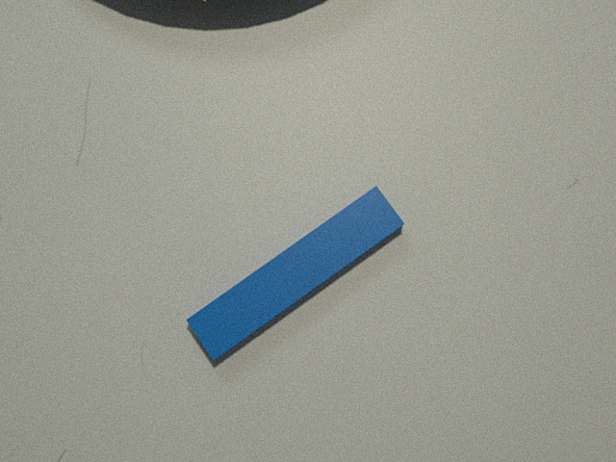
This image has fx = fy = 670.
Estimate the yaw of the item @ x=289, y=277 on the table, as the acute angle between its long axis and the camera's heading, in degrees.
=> 53
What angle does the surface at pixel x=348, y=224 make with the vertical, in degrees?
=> 90
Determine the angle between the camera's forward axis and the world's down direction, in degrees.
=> 9
